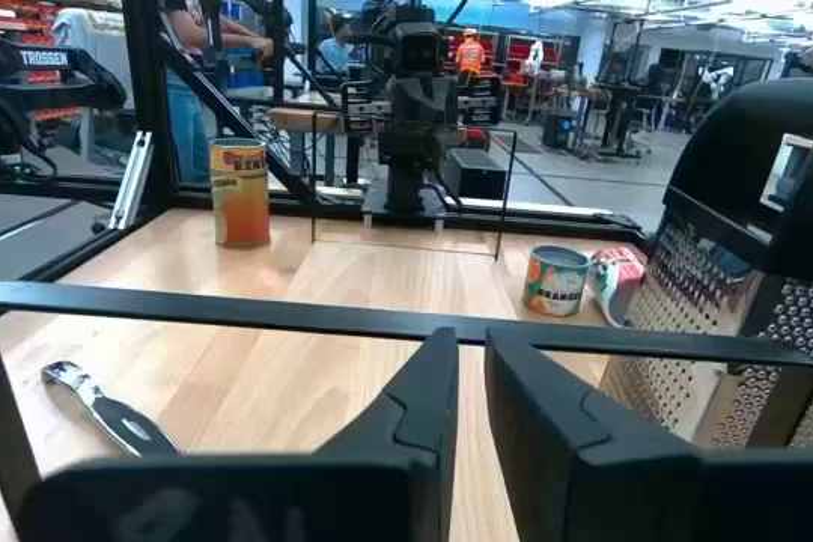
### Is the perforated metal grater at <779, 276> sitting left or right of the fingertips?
right

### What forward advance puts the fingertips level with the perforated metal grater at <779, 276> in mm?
81 mm

